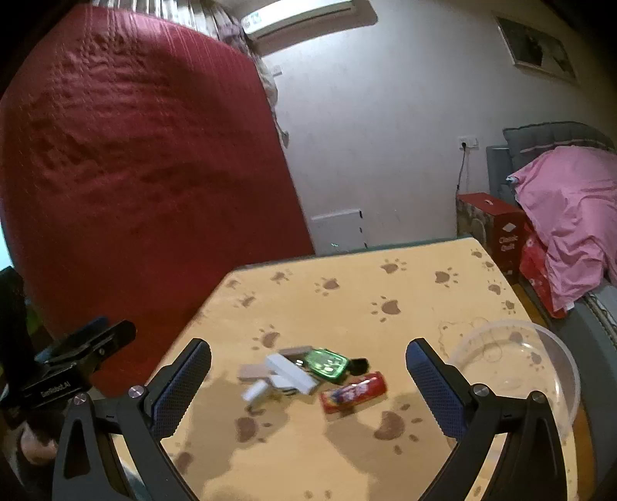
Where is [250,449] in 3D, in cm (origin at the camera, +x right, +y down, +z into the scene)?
(-8.2, 24.9, 25.8)

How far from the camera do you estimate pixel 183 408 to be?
73 millimetres

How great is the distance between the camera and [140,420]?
4.8cm

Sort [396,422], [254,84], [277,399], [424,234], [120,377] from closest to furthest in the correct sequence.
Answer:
1. [396,422]
2. [277,399]
3. [120,377]
4. [254,84]
5. [424,234]

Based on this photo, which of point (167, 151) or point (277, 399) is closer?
point (277, 399)

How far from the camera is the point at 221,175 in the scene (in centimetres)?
87.8

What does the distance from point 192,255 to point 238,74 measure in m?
1.186

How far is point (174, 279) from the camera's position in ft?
1.945

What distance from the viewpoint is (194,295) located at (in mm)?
660

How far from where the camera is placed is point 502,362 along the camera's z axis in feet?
0.810

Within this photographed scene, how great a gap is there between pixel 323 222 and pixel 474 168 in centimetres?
130.7

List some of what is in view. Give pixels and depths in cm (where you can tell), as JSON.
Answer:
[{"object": "white block", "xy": [289, 372], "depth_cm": 34.2}, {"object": "small white stick", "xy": [255, 391], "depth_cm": 32.6}, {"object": "pink blanket", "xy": [570, 216]}, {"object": "green case", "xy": [325, 365], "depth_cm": 32.0}, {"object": "red box", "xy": [501, 231], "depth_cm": 104.4}, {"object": "red mattress", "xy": [135, 174], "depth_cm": 48.2}]

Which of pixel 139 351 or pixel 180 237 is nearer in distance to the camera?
pixel 139 351

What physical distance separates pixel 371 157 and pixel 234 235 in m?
1.195

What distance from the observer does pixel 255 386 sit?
0.334m

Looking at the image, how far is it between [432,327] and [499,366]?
13.9cm

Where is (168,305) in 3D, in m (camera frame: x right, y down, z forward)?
(-0.378, 0.090, 0.556)

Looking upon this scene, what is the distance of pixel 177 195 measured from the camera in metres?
0.636
